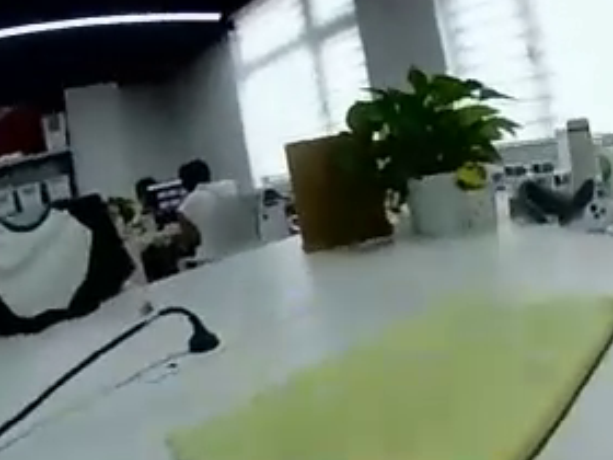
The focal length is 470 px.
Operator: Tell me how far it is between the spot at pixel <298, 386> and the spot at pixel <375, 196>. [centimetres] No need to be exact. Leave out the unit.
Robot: 75
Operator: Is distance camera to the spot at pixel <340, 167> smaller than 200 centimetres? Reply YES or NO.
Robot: YES
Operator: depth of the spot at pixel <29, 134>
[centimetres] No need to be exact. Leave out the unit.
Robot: 439
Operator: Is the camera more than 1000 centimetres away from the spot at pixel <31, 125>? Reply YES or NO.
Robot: NO
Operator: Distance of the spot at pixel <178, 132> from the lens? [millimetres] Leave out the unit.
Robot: 5508
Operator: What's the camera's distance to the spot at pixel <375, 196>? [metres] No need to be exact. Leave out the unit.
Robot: 1.07
